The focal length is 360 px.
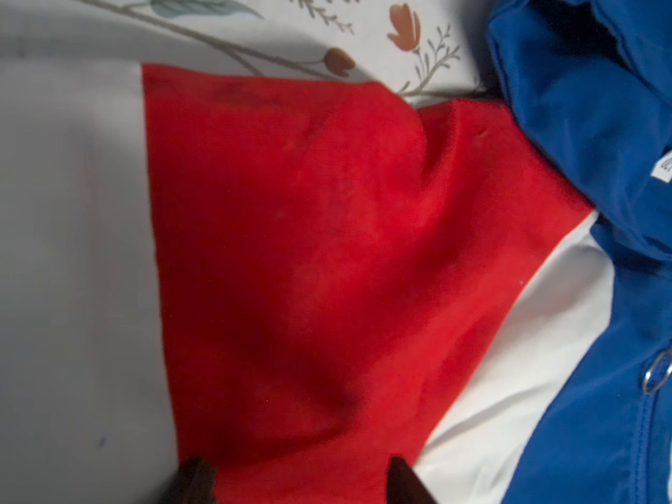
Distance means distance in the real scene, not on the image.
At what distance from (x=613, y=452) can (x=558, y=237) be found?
0.333 feet

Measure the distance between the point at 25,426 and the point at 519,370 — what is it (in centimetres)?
15.8

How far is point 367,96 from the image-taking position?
4.73 inches

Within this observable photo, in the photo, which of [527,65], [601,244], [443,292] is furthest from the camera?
[601,244]

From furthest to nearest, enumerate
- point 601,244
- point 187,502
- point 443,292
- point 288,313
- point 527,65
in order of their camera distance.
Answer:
point 601,244 → point 527,65 → point 443,292 → point 288,313 → point 187,502

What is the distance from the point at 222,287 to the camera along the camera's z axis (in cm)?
9.6

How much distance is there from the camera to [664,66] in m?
0.165

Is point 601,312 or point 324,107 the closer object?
point 324,107

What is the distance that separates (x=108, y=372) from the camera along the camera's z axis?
81 millimetres

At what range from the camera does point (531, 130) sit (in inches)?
6.10

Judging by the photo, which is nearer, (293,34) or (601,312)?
(293,34)

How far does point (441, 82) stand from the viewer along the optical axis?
0.144 meters

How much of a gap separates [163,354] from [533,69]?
0.546 ft

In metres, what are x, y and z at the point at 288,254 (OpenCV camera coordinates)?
(-0.014, 0.001, 0.103)

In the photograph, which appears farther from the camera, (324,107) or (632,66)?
(632,66)

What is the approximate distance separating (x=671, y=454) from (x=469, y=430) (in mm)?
140

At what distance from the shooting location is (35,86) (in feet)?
0.249

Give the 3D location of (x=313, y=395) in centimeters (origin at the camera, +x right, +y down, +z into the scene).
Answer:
(-0.7, 4.0, 10.5)

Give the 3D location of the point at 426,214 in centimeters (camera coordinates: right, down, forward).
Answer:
(3.0, -1.2, 13.0)

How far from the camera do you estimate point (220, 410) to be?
94mm

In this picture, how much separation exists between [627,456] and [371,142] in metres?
0.187

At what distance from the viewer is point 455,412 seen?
13.5 cm
